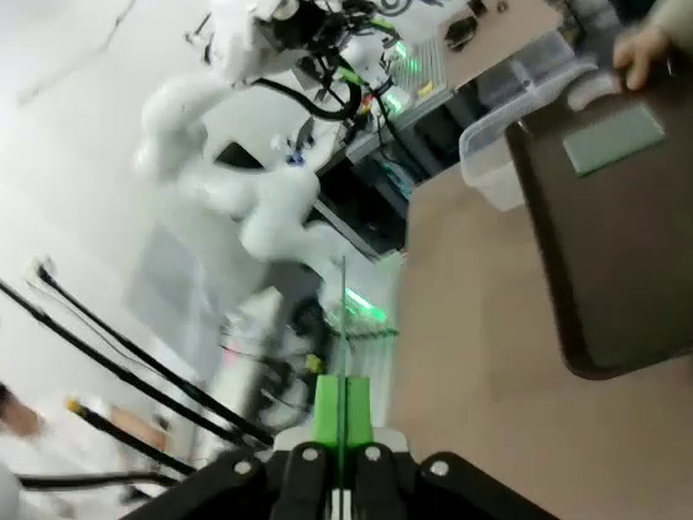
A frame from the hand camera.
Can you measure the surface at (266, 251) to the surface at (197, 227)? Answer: About 239 centimeters.
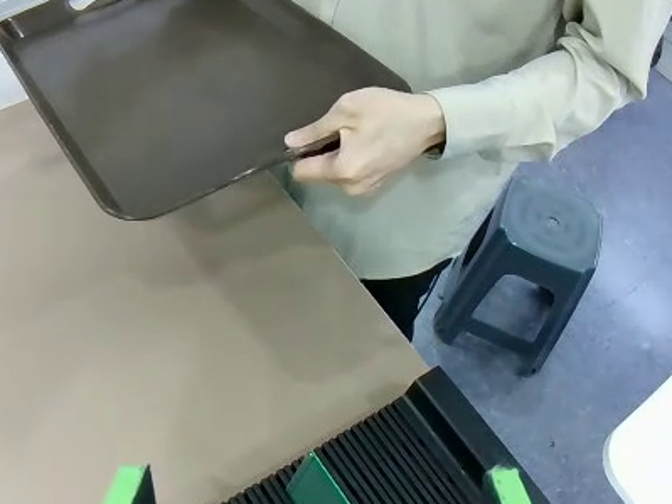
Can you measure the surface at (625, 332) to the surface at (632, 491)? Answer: About 132 centimeters.
